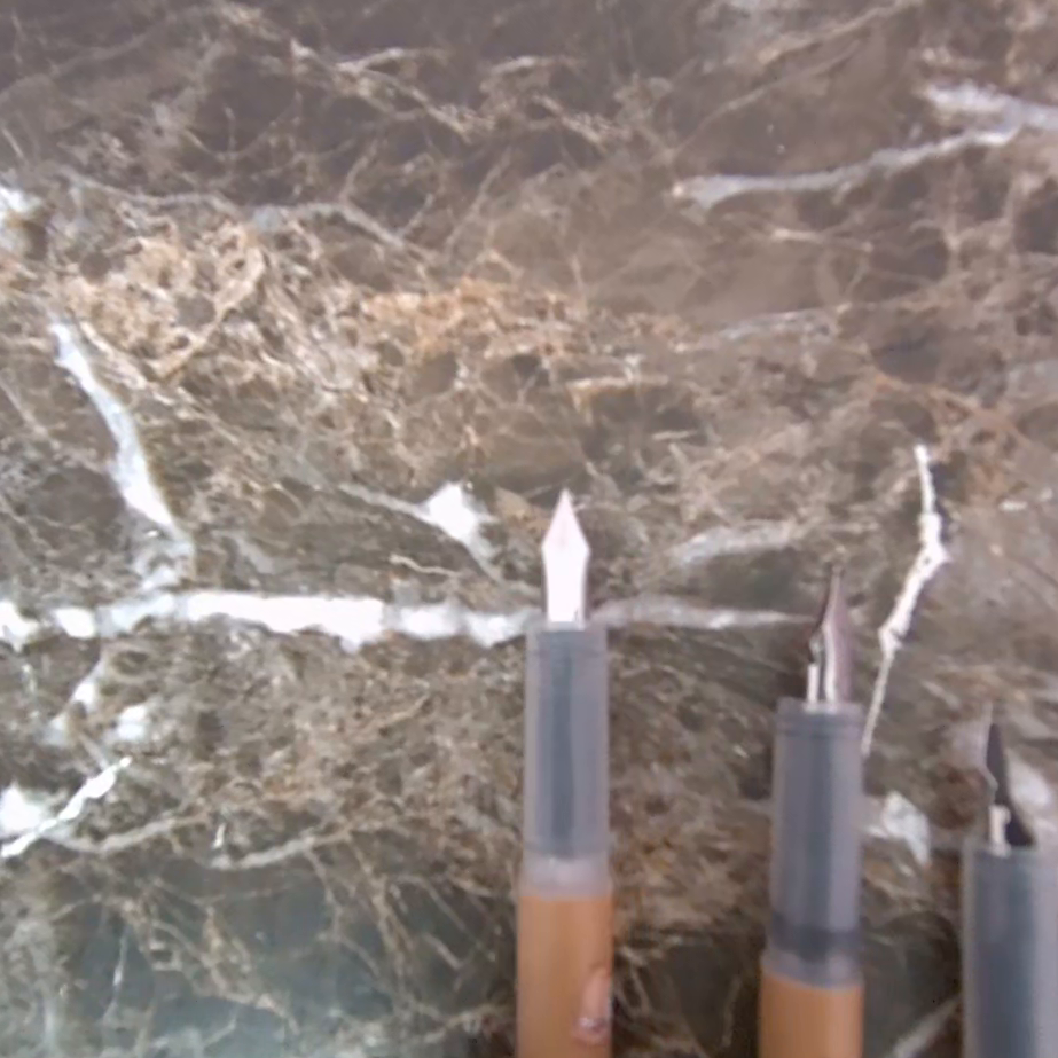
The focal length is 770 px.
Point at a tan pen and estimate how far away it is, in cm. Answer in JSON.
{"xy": [564, 965], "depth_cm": 9.2}
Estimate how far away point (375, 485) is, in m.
0.109
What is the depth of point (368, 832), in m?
0.105
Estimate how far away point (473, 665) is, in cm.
10.6
